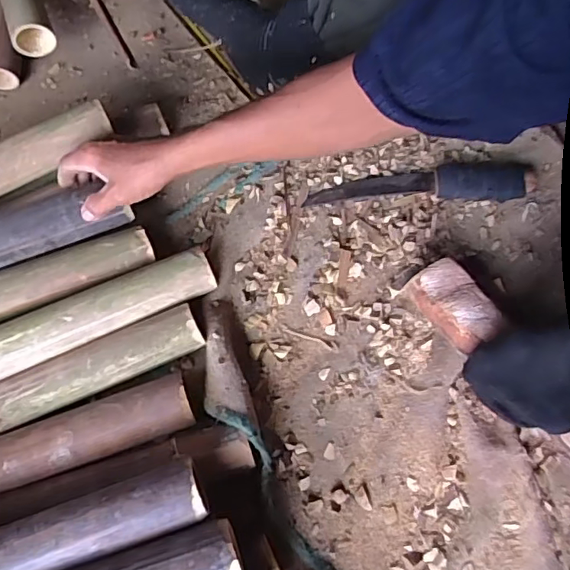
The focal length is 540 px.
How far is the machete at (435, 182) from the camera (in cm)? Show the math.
Edges: (311, 194), (531, 189)
Real span ~ 28.8 cm
Span in pixels = sqrt((531 - 311)**2 + (194 - 189)**2) = 220 px
Distance from the camera = focal length * real span / span in pixels = 540 * 28.8 / 220 = 70.7 cm
